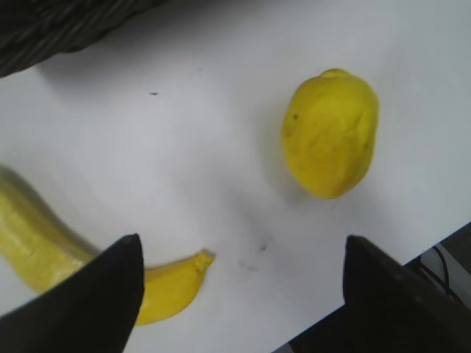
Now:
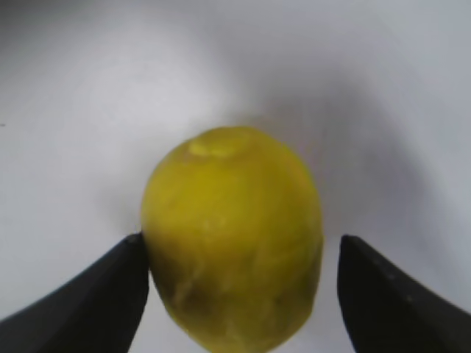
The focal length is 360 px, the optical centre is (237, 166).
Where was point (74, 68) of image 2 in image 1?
[243, 61]
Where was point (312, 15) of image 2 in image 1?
[365, 43]
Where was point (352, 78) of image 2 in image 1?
[385, 76]
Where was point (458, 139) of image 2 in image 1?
[442, 114]
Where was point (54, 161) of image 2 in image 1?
[226, 109]
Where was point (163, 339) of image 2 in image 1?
[269, 220]
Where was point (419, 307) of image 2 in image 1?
on the gripper
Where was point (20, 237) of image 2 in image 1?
[201, 150]
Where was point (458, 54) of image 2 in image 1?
[441, 68]
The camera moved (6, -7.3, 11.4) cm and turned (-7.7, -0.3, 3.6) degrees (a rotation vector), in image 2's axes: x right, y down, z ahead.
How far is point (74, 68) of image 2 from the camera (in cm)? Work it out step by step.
Match in image 1: (243, 61)
Lens distortion: small
Without the rotation = (243, 61) rotated by (7.7, 0.3, -3.6) degrees = (237, 6)
Parallax in x = 237 - 74 = 163 px
Pixels from centre = 237 - 237 = 0 px
Depth = (focal length * move right - pixels from centre * move ahead) / parallax = (360 * 6 - 0 * 11.4) / 163 = (2160 - 0) / 163 = 2160 / 163 = 13.3 cm
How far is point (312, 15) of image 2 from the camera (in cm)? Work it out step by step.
Match in image 1: (365, 43)
Lens distortion: small
Without the rotation = (365, 43) rotated by (7.7, 0.3, -3.6) degrees = (365, -23)
Parallax in x = 365 - 312 = 53 px
Pixels from centre = 365 - 237 = 128 px
Depth = (focal length * move right - pixels from centre * move ahead) / parallax = (360 * 6 - 128 * 11.4) / 53 = (2160 - 1459.2) / 53 = 700.8 / 53 = 13.2 cm
